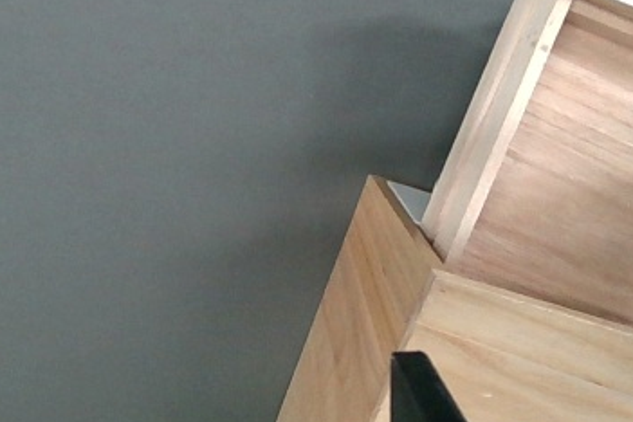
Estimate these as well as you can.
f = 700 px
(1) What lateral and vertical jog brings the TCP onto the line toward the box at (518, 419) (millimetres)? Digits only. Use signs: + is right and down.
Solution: 178, 127
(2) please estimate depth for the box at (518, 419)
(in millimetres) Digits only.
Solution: 412
